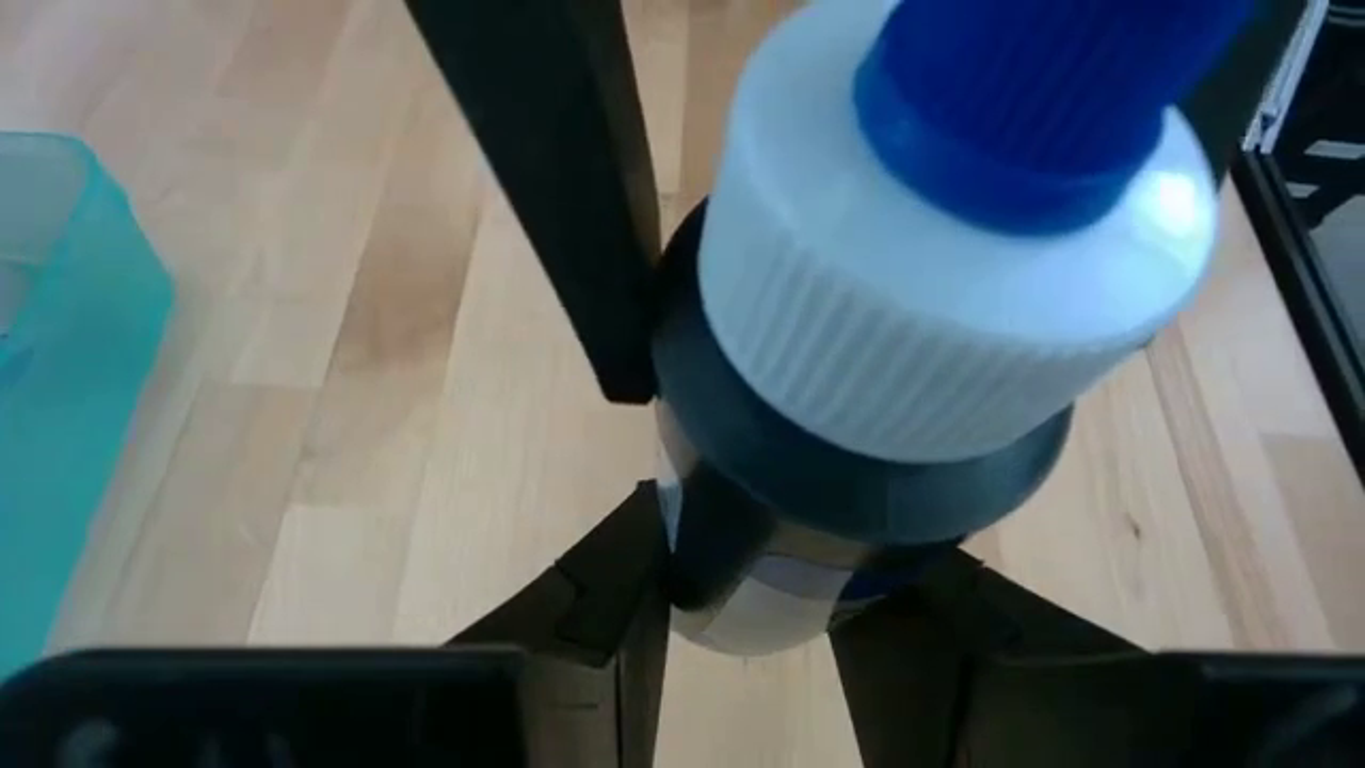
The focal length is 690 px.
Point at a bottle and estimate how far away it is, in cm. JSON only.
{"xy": [950, 242], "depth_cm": 3.8}
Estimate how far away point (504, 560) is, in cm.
26.0
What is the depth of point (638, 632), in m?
0.067
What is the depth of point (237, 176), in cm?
32.5
